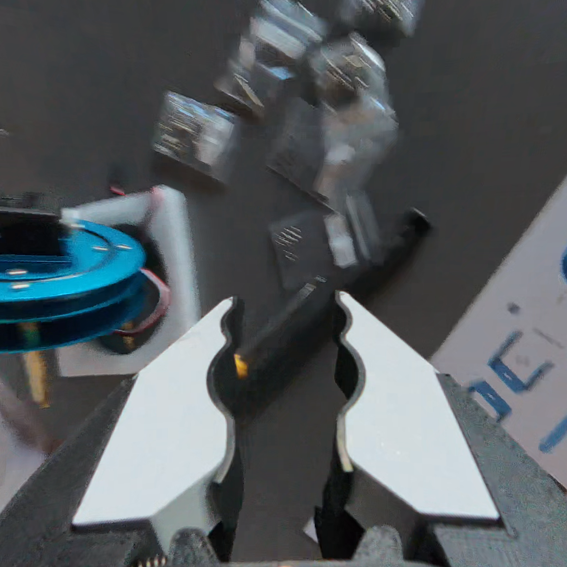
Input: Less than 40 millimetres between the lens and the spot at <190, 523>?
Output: Nope.
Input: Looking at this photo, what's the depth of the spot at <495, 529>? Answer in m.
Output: About 0.056 metres.
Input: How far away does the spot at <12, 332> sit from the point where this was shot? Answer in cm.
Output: About 18.5 centimetres.
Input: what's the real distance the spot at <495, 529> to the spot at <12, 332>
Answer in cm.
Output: About 21.2 centimetres.
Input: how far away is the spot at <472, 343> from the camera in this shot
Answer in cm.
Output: About 19.6 centimetres.
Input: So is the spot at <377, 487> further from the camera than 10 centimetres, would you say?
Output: Nope.
